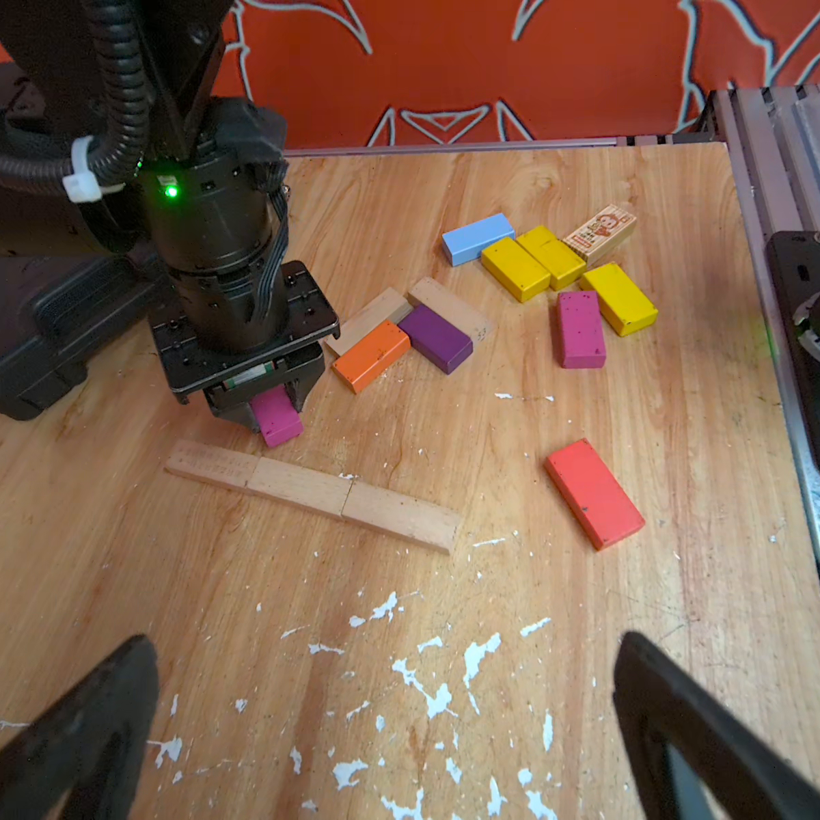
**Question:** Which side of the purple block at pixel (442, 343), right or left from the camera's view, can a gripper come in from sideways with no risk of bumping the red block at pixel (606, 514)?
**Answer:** left

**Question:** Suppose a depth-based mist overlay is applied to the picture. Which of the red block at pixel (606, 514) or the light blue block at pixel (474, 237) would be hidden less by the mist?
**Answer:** the red block

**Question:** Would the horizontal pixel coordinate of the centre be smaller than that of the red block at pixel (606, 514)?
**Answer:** yes

